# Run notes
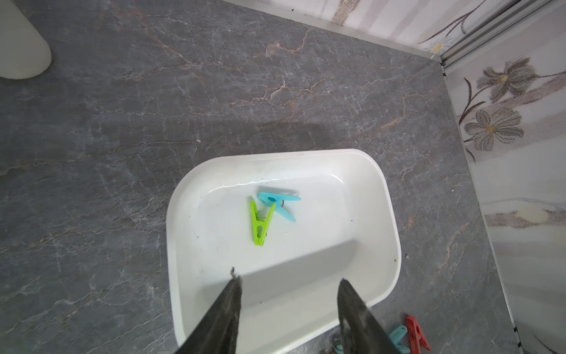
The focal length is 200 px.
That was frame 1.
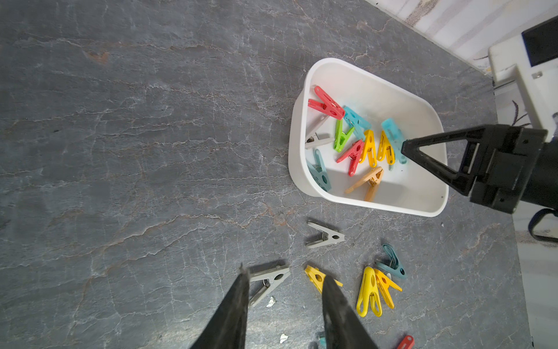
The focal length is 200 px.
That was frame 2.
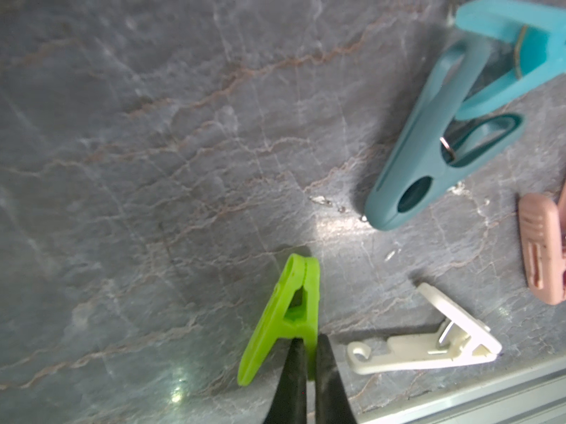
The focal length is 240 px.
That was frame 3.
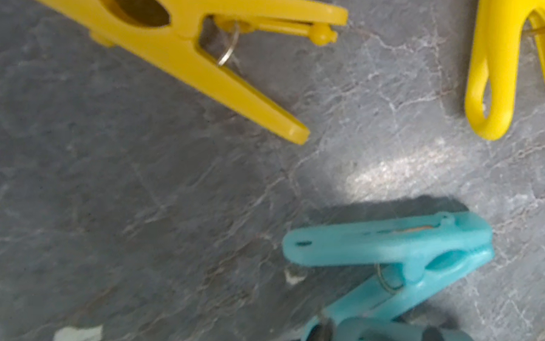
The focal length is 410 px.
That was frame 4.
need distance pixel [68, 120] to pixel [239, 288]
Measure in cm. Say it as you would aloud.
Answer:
Five centimetres.
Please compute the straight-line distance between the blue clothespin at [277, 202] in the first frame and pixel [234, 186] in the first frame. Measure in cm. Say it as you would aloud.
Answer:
Five centimetres.
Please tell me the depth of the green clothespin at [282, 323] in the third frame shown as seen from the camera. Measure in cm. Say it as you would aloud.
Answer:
Eight centimetres.
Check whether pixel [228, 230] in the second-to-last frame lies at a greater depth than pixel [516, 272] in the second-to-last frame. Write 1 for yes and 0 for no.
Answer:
0
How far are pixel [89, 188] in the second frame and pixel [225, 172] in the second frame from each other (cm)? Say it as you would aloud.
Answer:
Twelve centimetres.
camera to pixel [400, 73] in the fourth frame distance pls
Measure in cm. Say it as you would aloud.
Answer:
Ten centimetres.
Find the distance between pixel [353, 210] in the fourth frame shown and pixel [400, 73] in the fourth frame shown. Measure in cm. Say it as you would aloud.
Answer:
Four centimetres.
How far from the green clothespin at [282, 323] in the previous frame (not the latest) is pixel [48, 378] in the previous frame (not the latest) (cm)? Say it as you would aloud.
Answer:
Seven centimetres.
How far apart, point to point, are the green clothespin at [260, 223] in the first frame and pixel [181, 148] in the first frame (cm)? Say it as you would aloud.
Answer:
Twelve centimetres.
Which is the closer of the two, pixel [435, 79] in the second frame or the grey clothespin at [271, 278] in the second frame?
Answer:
The grey clothespin at [271, 278] in the second frame.
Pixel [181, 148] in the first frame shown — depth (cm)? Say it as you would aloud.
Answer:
Twenty-two centimetres.
